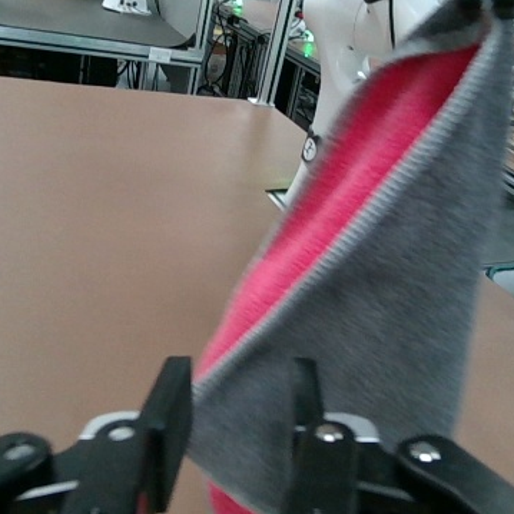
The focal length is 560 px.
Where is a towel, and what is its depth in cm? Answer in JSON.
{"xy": [361, 285], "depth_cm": 16.4}
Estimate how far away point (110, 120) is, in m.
1.208
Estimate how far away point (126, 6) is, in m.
2.435
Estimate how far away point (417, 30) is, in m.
0.210
